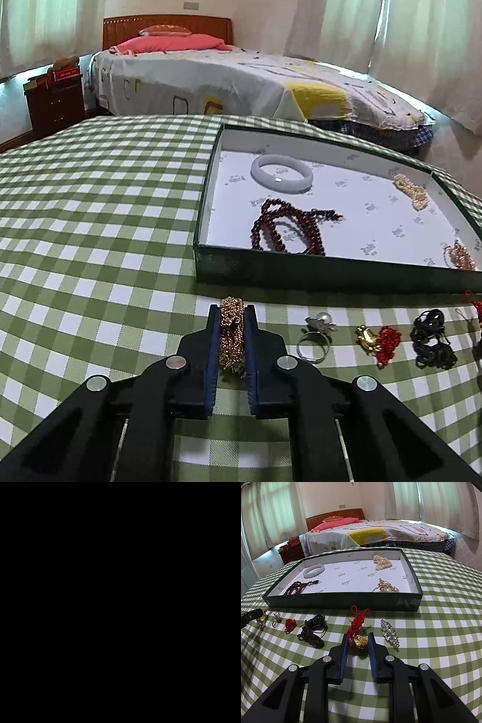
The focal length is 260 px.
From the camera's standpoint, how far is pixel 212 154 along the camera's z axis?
8.90 inches

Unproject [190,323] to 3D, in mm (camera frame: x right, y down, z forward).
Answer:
(-30, 49, 145)

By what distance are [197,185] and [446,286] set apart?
0.258 m

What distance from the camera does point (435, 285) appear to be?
0.557 feet

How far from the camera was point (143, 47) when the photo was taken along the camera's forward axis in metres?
1.388

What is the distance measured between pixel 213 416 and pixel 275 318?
71 mm

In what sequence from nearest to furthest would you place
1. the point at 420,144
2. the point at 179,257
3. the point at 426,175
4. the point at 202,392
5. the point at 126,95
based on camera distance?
the point at 202,392 → the point at 179,257 → the point at 426,175 → the point at 126,95 → the point at 420,144

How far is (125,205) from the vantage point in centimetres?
21.7

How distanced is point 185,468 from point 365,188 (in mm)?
325

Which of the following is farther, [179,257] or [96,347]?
[179,257]

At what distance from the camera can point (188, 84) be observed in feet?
2.165

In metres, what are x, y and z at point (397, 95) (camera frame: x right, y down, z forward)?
(1.013, -0.944, 1.225)

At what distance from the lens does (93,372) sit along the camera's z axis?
0.365ft

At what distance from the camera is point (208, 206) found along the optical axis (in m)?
0.200

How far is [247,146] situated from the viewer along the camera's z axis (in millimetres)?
308

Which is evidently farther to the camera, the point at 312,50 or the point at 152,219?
the point at 312,50

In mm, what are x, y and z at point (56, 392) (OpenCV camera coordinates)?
(-102, 83, 96)

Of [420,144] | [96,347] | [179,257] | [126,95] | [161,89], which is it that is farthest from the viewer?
[420,144]

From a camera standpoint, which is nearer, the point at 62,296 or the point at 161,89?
the point at 62,296

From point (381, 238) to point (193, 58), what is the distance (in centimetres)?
75.8

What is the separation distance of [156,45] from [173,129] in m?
1.765

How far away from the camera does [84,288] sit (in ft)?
0.489

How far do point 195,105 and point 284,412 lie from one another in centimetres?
77.1
